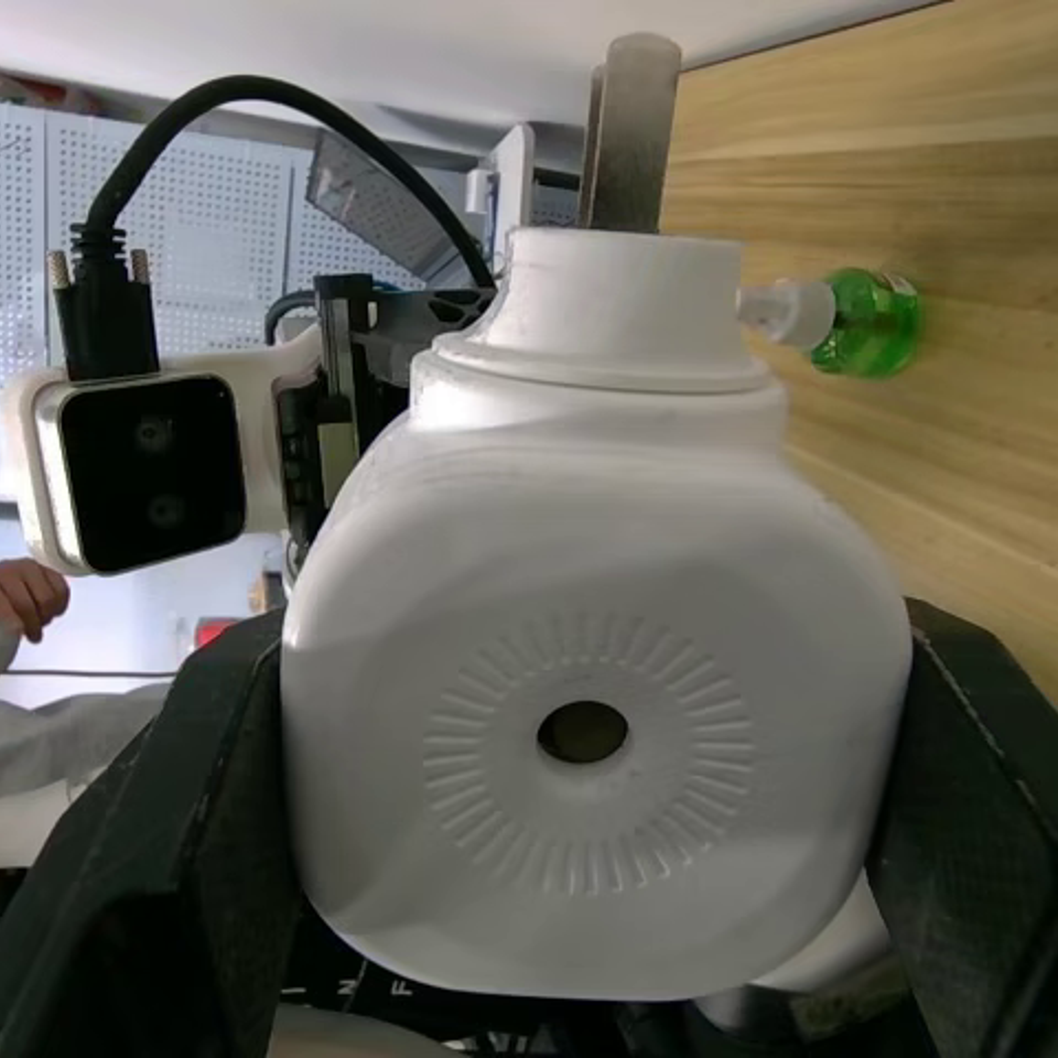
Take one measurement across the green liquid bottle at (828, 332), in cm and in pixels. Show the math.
Actual size ~ 3.9 cm
Edge pixels: (828, 276), (828, 371)
Apparent size = 371 - 276 = 95 px
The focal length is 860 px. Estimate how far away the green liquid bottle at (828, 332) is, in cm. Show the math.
Depth = focal length * actual size / apparent size = 860 * 3.9 / 95 = 35.3 cm
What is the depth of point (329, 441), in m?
0.207
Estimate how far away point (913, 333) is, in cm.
35.0
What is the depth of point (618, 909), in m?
0.084
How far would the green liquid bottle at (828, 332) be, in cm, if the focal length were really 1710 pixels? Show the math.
Depth = focal length * actual size / apparent size = 1710 * 3.9 / 95 = 70.2 cm
